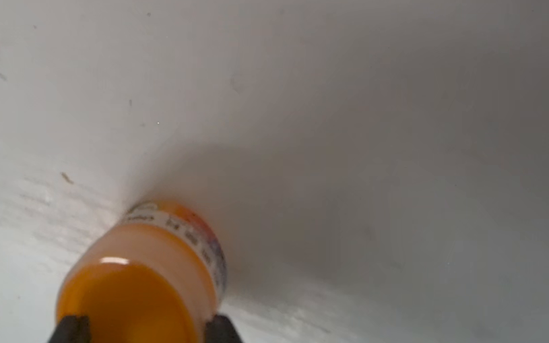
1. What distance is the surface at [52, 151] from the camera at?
Somewhere near 4.6 in.
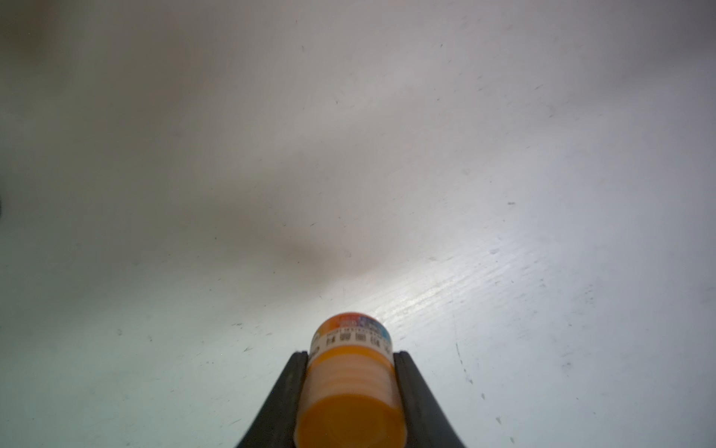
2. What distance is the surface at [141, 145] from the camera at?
Somewhere near 5.6 in.
